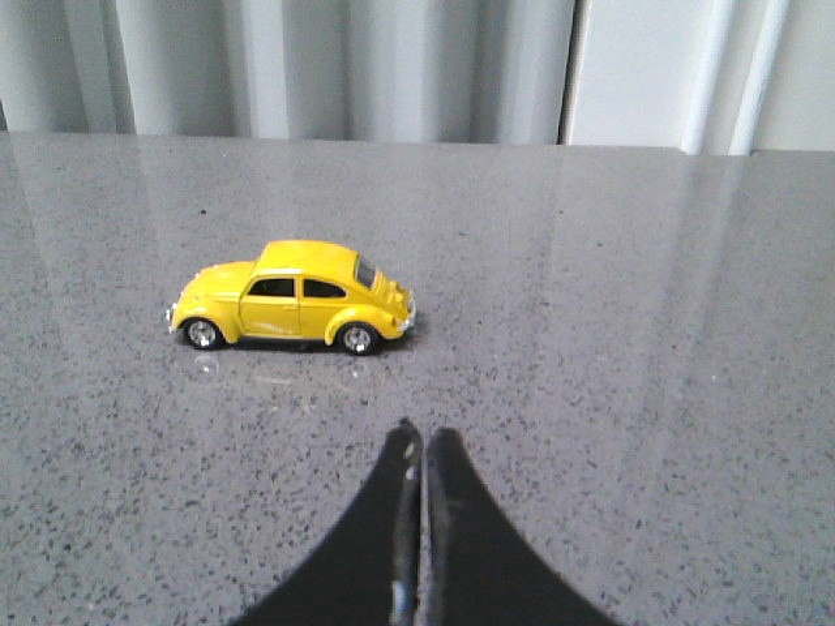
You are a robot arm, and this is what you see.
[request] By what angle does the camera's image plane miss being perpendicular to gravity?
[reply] 61 deg
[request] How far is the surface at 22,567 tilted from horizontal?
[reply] 0 deg
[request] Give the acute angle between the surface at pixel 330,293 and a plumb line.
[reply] 12 deg
